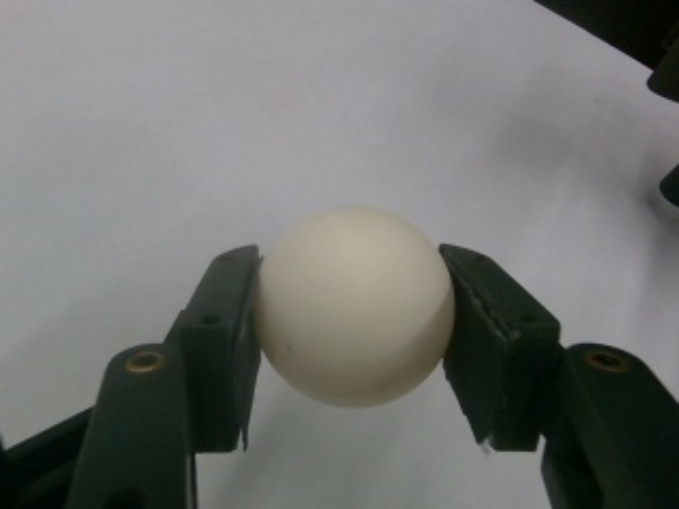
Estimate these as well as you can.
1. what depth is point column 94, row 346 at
0.142 meters
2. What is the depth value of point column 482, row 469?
0.163 meters
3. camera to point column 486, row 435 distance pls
0.069 meters
